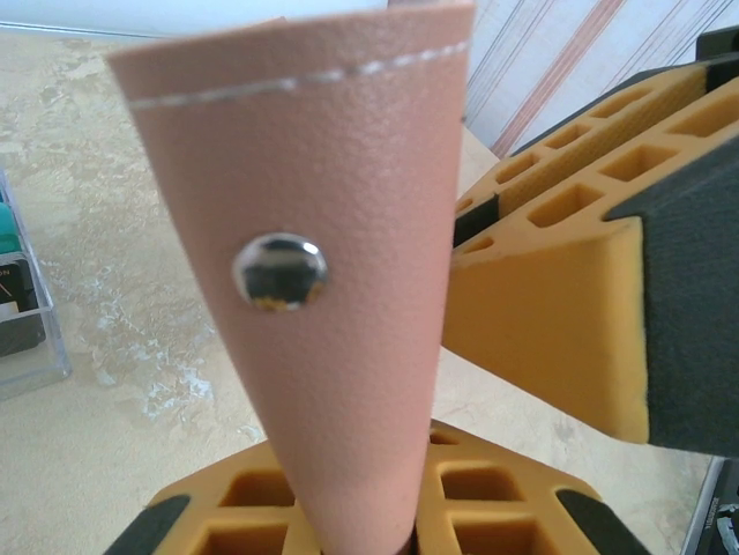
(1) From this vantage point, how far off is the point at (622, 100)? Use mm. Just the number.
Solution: 97
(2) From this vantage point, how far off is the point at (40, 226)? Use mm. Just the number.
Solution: 309
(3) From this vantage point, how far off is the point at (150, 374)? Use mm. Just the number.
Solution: 278
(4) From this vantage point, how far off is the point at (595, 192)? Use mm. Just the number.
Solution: 68
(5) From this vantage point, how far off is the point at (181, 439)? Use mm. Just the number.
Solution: 261
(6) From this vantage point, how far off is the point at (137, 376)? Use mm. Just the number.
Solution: 273
